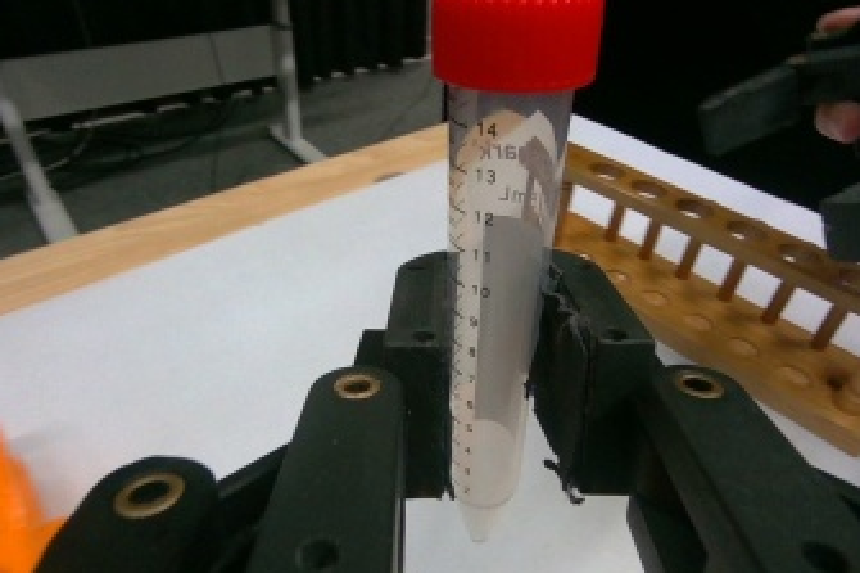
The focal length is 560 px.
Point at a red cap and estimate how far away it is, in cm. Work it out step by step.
Location: (514, 26)
Edges: (432, 33), (599, 33)
Apparent size = 599 - 432 = 167 px
True size ~ 2.1 cm
Depth = focal length * true size / apparent size = 560 * 2.1 / 167 = 7.0 cm
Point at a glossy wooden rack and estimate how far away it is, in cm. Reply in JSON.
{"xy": [827, 386], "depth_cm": 31.6}
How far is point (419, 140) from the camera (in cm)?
62.0
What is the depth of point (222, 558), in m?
0.06
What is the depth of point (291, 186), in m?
0.52
